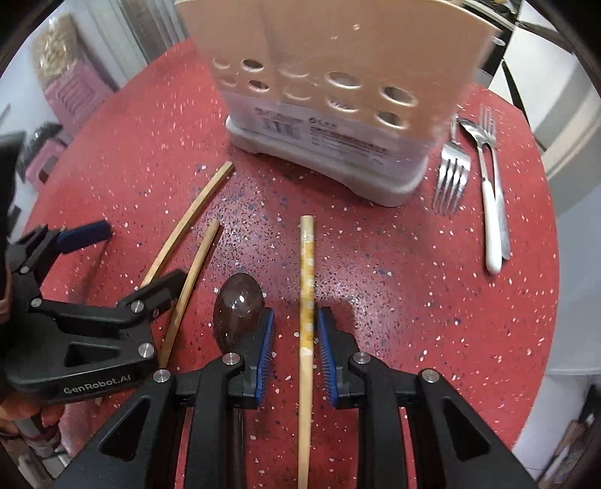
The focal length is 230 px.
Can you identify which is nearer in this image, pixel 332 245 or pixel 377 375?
pixel 377 375

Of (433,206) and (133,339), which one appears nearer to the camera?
(133,339)

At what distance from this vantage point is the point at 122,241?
0.156 metres

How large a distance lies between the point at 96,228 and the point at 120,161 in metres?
0.102

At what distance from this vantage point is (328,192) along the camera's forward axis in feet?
0.500

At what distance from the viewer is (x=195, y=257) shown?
0.463 feet

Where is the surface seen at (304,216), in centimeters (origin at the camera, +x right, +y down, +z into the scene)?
(0.7, -2.6, 14.5)

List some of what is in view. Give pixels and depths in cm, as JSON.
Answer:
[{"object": "patterned chopstick", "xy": [307, 286], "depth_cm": 13.1}, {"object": "holder", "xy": [330, 87], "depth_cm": 8.2}]

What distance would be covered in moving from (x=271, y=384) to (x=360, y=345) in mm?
57

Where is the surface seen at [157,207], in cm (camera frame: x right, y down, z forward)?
(-11.2, -4.1, 16.2)

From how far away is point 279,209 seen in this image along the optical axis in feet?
0.497

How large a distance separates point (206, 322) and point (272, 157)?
0.418 feet

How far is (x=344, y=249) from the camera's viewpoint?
14.0 cm

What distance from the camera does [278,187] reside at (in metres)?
0.157

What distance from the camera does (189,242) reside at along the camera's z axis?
0.491 feet

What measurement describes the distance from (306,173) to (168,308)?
4.96 inches

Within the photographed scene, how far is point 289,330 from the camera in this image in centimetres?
12.8
